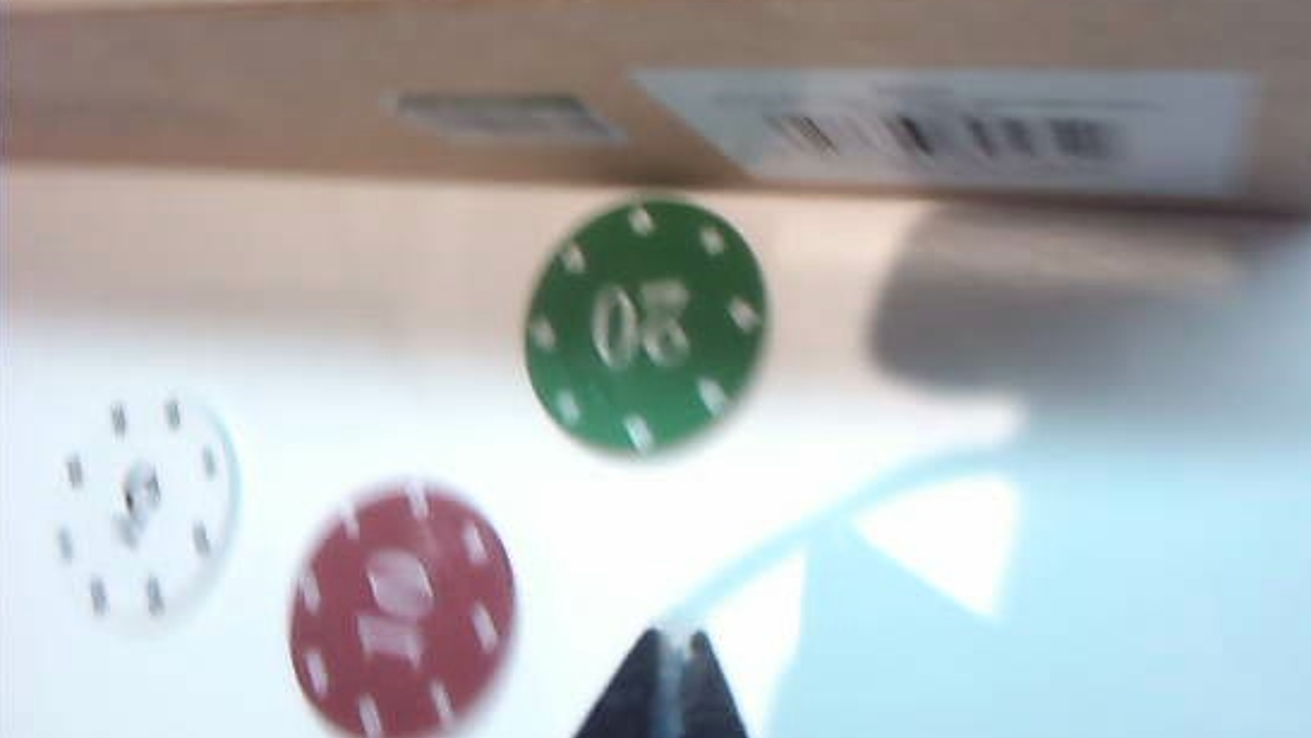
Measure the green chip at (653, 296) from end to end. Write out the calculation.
Real size ≈ 3.7 cm
Edge pixels: (615, 450), (677, 201)
Apparent size = √((677 - 615)² + (450 - 201)²) = 257 px
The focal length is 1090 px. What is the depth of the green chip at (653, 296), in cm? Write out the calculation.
Depth = focal length · real size / apparent size = 1090 · 3.7 / 257 = 15.7 cm
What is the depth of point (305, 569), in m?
0.170
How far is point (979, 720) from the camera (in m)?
0.135
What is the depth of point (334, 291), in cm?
18.2
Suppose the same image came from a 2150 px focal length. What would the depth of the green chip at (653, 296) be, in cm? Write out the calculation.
Depth = focal length · real size / apparent size = 2150 · 3.7 / 257 = 31.0 cm
